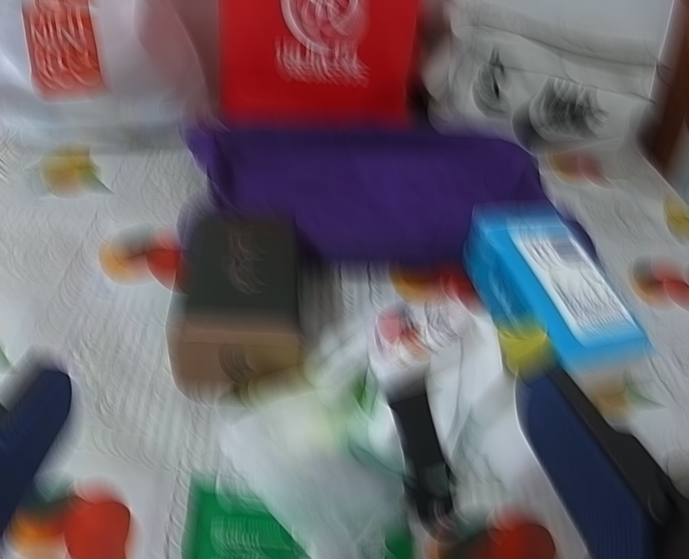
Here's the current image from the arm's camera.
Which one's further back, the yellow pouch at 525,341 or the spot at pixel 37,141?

The more distant is the spot at pixel 37,141.

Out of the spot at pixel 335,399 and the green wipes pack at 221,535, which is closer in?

The green wipes pack at 221,535 is the nearer one.

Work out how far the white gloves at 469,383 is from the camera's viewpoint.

Roughly 29.7 centimetres.

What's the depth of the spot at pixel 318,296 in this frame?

42.4 centimetres or so.

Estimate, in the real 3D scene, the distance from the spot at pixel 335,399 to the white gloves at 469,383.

Best guess: 7.8 centimetres.

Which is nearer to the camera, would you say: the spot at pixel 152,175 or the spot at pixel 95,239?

Closer: the spot at pixel 95,239

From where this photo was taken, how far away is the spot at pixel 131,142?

Depth: 56.1 centimetres.

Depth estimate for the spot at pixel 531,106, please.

60.0 centimetres from the camera.

